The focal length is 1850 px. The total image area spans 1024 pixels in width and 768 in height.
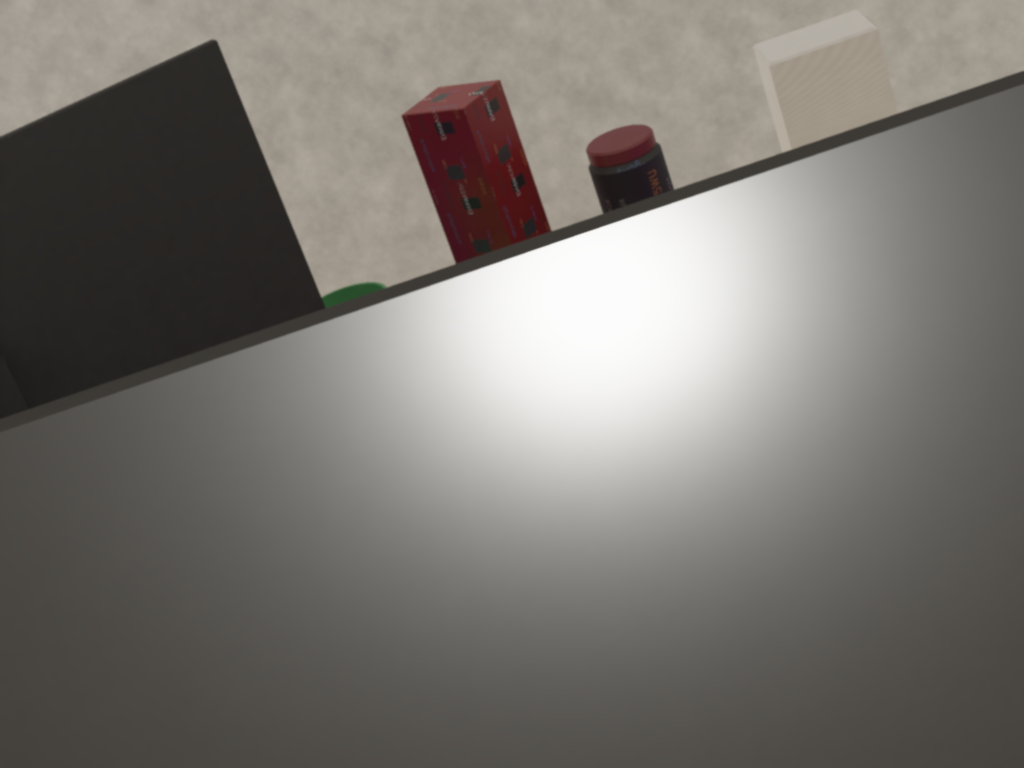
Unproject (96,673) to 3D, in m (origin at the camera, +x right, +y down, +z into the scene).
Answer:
(-0.252, 0.176, 1.125)

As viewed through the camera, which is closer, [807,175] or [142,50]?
[807,175]

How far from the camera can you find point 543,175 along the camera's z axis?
405.6 centimetres

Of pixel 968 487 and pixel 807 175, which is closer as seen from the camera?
pixel 807 175

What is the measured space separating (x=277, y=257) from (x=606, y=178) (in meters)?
0.459

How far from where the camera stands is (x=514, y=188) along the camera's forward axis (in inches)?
69.22

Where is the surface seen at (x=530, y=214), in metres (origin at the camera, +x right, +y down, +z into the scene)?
(0.018, -0.163, 1.779)

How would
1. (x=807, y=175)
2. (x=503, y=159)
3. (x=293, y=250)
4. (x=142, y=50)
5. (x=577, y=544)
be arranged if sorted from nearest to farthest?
(x=807, y=175), (x=577, y=544), (x=293, y=250), (x=503, y=159), (x=142, y=50)

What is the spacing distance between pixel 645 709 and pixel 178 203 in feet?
1.646

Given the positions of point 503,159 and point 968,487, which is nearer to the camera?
point 968,487

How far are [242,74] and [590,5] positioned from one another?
0.777 meters

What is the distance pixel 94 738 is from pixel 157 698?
0.049 meters

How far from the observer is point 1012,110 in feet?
3.363

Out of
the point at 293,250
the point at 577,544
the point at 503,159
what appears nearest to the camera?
the point at 577,544

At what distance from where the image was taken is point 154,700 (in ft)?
3.727

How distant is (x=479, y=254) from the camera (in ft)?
5.852

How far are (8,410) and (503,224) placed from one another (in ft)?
1.938

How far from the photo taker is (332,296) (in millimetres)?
1762

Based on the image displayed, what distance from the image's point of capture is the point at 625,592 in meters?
1.133

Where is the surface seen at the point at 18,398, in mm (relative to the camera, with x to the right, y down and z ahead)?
(-346, 10, 1299)

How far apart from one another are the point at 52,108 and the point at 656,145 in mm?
2654

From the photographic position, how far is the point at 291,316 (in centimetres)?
141.3

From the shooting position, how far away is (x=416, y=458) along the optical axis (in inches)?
42.62
